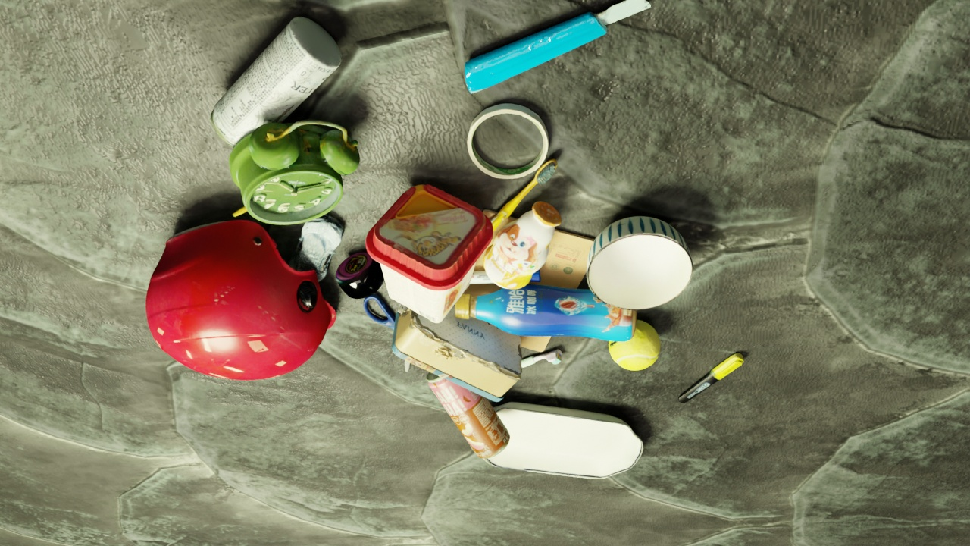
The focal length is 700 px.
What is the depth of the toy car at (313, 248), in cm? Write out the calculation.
Edges: (329, 214), (306, 270)
Physical span ≈ 7.4 cm
Span in the image = √((329 − 306)² + (270 − 214)²) = 61 px
Distance from the camera = focal length × physical span ÷ span in the image = 700 × 7.4 ÷ 61 = 84.9 cm
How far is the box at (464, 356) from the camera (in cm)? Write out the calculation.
Edges: (396, 319), (521, 375)
Physical span ≈ 17.6 cm
Span in the image = √((521 − 396)² + (375 − 319)²) = 137 px
Distance from the camera = focal length × physical span ÷ span in the image = 700 × 17.6 ÷ 137 = 89.9 cm
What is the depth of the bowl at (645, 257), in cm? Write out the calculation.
Edges: (587, 264), (692, 264)
Physical span ≈ 12.1 cm
Span in the image = 692 − 587 = 105 px
Distance from the camera = focal length × physical span ÷ span in the image = 700 × 12.1 ÷ 105 = 80.7 cm
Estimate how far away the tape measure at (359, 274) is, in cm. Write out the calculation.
Edges: (344, 260), (376, 292)
Physical span ≈ 5.6 cm
Span in the image = √((376 − 344)² + (292 − 260)²) = 45 px
Distance from the camera = focal length × physical span ÷ span in the image = 700 × 5.6 ÷ 45 = 87.1 cm
